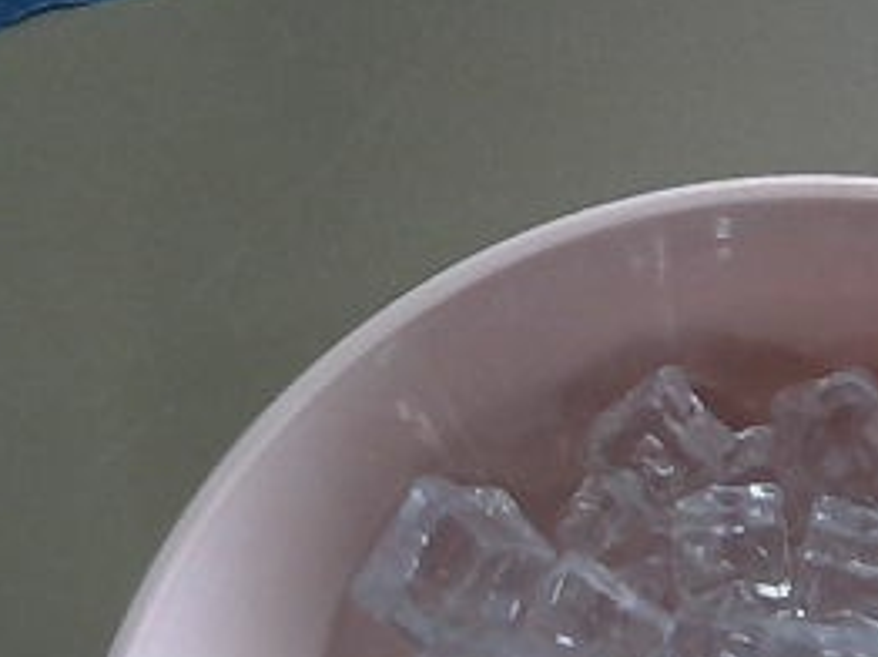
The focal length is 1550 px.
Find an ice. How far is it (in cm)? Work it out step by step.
Position in the image: (450, 574)
Endpoints: (412, 637), (502, 492)
Span in pixels = sqrt((502 - 412)^2 + (637 - 492)^2) = 171 px
True span: about 2.9 cm
Depth = focal length * true span / span in pixels = 1550 * 2.9 / 171 = 26.3 cm
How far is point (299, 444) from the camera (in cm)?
21.8
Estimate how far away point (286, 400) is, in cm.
21.2
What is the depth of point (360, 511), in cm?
24.8
